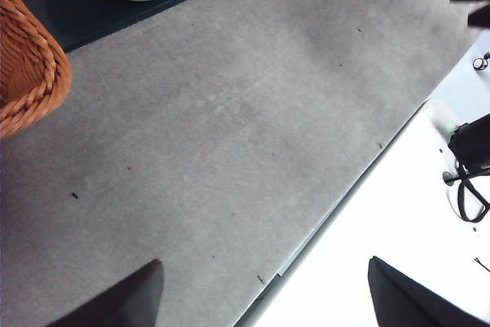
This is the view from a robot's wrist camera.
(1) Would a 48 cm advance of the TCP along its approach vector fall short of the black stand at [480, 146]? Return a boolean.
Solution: False
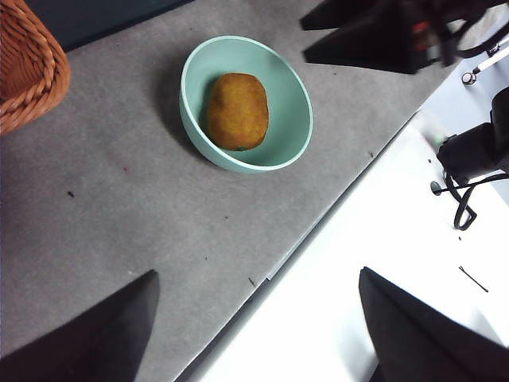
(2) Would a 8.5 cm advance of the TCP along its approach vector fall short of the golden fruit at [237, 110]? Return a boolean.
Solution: True
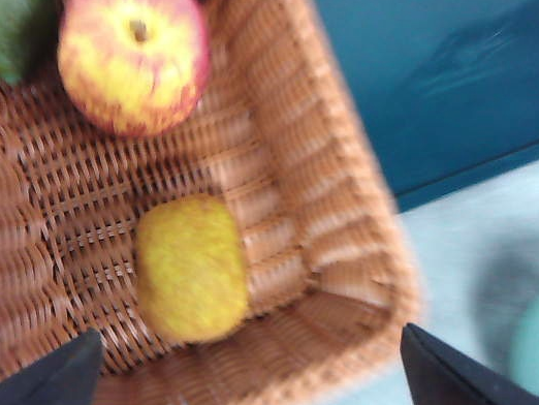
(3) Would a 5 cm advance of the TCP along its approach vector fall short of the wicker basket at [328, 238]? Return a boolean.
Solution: True
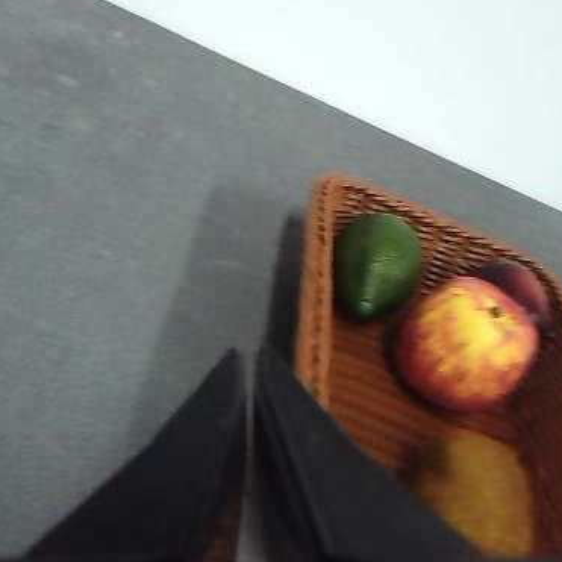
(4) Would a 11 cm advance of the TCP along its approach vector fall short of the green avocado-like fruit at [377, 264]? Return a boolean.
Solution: True
